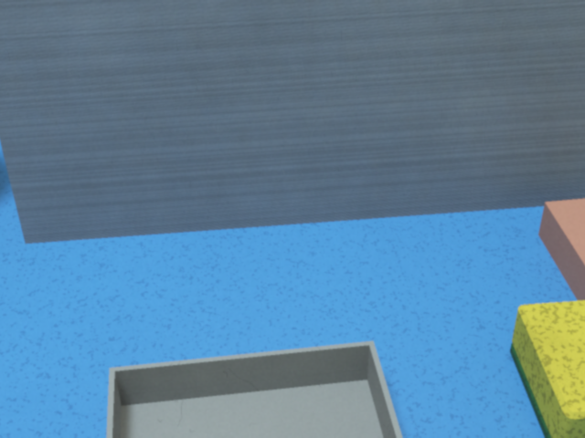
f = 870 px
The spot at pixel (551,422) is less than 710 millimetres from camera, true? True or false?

True

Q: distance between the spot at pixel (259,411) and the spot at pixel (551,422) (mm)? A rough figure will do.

127

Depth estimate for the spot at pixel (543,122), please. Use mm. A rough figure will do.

489

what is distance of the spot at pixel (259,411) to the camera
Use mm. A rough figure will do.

394

